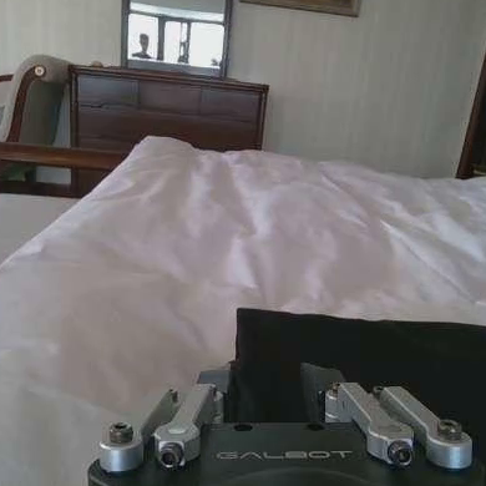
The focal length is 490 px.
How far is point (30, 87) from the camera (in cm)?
257.1
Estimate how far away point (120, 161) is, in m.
1.548
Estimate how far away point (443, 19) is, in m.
3.318
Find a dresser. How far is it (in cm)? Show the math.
Pixel: (120, 105)
Endpoints: (72, 106), (263, 123)
Apparent size = sqrt((263 - 72)**2 + (123 - 106)**2) = 192 px
Actual size ~ 112.3 cm
Distance = focal length * actual size / apparent size = 490 * 112.3 / 192 = 286.6 cm
